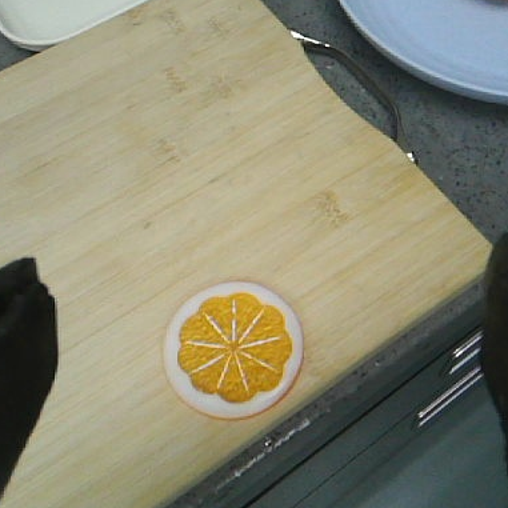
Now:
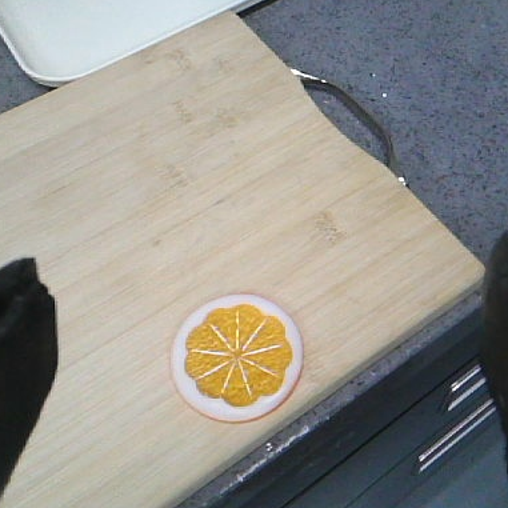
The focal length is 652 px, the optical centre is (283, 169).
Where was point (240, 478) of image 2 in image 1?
[237, 473]
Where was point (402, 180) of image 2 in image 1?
[410, 156]
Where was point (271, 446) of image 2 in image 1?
[269, 440]
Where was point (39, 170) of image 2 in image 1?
[21, 143]
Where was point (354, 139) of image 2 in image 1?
[358, 110]
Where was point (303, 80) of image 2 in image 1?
[304, 44]
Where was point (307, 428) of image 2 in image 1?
[307, 421]
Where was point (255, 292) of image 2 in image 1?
[252, 279]
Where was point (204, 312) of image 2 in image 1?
[198, 301]
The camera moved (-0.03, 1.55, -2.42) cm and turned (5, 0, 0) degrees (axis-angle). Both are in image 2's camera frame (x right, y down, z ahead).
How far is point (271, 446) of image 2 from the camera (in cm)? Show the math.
Same point in image 1: (269, 440)
Lens distortion: small
Corrected for the turn = (269, 440) rotated by (-5, 0, 0) degrees = (268, 509)
Shift in y = 509 - 446 = 63 px
Pixels from centre = 509 - 169 = 340 px
Depth = (focal length · move down - pixels from centre · move ahead) / shift = (652 · 1.55 - 340 · (-2.42)) / 63 = (1010.6 - (-822.8)) / 63 = 1833.4 / 63 = 29.1 cm
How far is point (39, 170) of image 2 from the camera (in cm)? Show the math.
Same point in image 1: (21, 143)
Lens distortion: small
Corrected for the turn = (21, 143) rotated by (-5, 0, 0) degrees = (21, 200)
Shift in y = 200 - 170 = 30 px
Pixels from centre = 200 - 169 = 31 px
Depth = (focal length · move down - pixels from centre · move ahead) / shift = (652 · 1.55 - 31 · (-2.42)) / 30 = (1010.6 - (-75.02)) / 30 = 1085.62 / 30 = 36.2 cm
